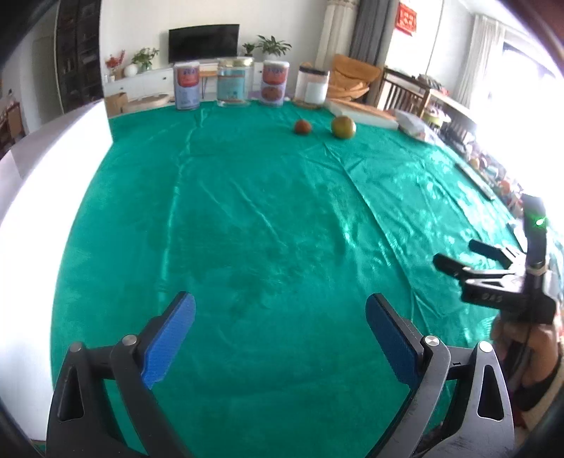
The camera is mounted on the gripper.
camera range to the point at (404, 68):
1717 mm
camera-to-point at (172, 131) distance:
345 mm
the point at (277, 307) depth value:
168 mm
more distant of the point at (324, 129) / the point at (124, 306):
the point at (324, 129)
lens-to-point at (391, 348) distance:
78 mm
